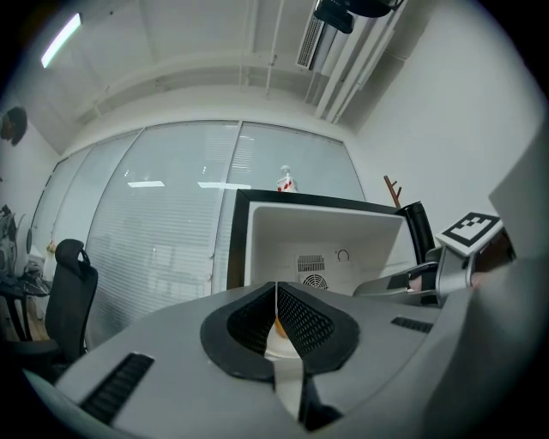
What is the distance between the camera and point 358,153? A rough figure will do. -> I'd say 115cm.
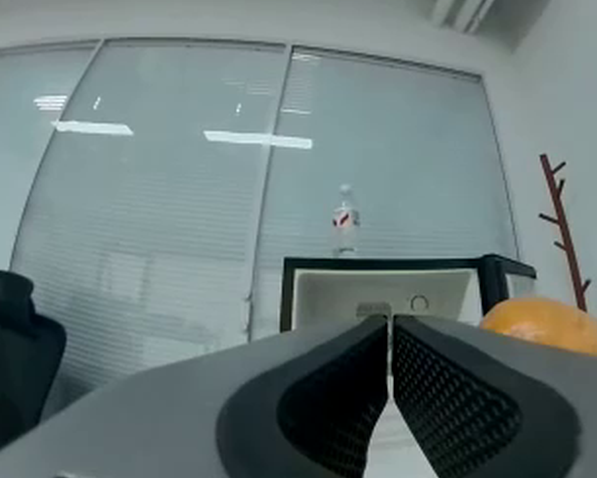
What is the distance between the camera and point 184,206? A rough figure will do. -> I'd say 115cm.
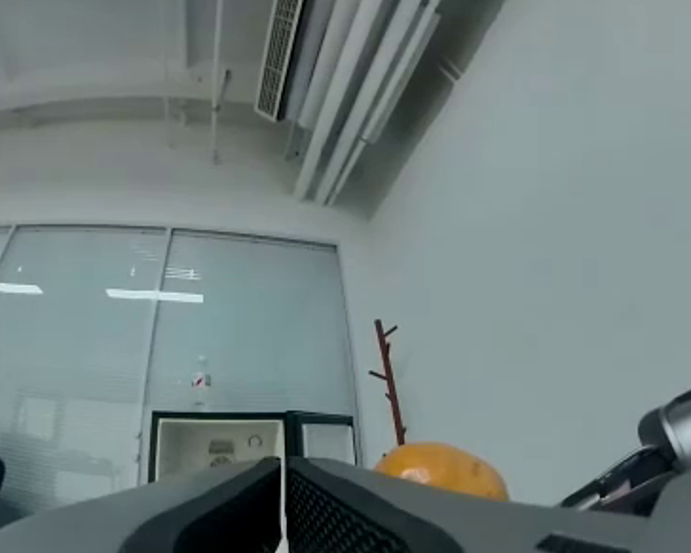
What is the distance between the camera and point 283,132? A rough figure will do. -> I'd say 236cm.
